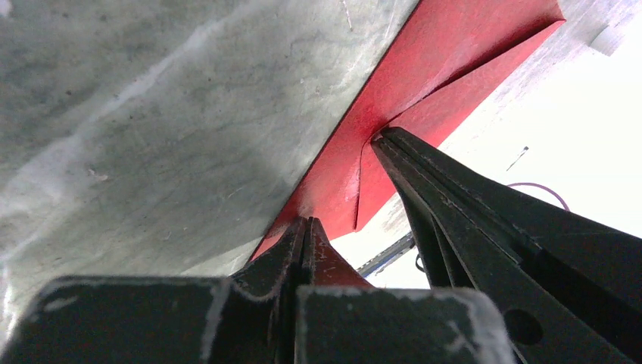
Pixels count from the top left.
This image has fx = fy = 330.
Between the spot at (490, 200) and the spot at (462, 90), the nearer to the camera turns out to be the spot at (490, 200).
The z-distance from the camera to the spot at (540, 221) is 9.5 cm.
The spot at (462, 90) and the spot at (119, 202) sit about 15.4 cm from each other.
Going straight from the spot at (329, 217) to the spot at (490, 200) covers 9.0 cm.
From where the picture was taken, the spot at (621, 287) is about 7.9 cm away.
